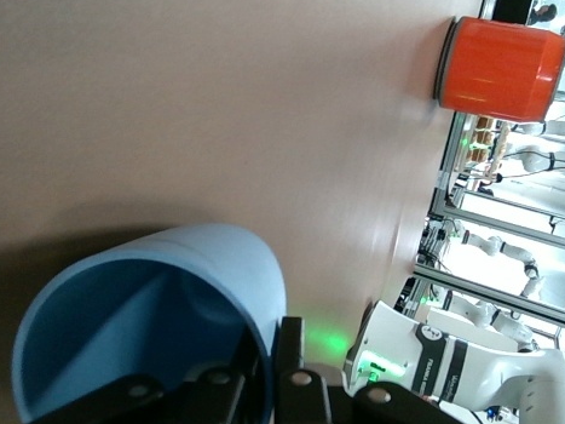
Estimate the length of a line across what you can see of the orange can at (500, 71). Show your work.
Actual span ≈ 17.3 cm
Edge pixels: (491, 116), (510, 23)
Span in pixels = √((510 - 491)² + (116 - 23)²) = 95 px
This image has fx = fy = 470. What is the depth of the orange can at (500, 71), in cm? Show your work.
Depth = focal length × actual span / span in pixels = 470 × 17.3 / 95 = 85.6 cm
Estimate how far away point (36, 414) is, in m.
0.143
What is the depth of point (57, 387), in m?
0.154
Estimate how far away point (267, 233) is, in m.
0.335
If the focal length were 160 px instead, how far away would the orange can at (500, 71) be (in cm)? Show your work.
Depth = focal length × actual span / span in pixels = 160 × 17.3 / 95 = 29.1 cm
